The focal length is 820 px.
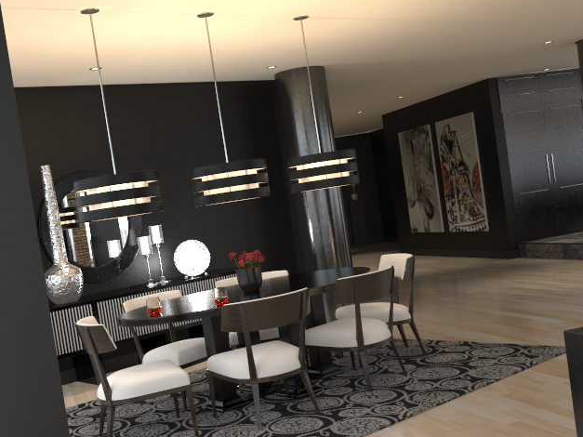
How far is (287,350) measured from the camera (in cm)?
521

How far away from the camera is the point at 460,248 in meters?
14.0

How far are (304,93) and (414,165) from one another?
662 centimetres

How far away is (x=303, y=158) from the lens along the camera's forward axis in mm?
6143

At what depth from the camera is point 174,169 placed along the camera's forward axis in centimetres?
834

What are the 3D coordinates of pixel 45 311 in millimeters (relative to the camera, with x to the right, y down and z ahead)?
(-589, 223, 1927)

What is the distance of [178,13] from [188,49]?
4.19 feet

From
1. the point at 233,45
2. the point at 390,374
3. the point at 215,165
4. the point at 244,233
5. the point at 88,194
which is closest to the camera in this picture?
the point at 88,194

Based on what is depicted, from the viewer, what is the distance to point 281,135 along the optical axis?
9319mm

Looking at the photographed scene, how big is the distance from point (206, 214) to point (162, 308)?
313 cm

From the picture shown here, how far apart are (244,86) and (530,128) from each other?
5.54m

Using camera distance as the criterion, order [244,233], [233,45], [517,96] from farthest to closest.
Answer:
[517,96] → [244,233] → [233,45]

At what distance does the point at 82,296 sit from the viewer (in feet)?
24.7

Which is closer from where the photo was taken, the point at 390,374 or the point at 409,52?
the point at 390,374

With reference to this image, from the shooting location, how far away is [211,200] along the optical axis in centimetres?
556

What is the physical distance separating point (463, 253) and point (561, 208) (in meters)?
1.77

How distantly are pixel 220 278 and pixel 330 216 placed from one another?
155 cm

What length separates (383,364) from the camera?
6.30m

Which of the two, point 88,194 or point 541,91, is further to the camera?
point 541,91

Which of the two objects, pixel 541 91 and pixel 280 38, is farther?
pixel 541 91

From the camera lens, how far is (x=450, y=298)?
9349 mm

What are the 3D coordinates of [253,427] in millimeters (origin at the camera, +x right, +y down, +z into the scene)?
(-236, 1287, 5012)

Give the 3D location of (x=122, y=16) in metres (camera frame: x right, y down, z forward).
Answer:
(-1.13, -1.34, 5.45)
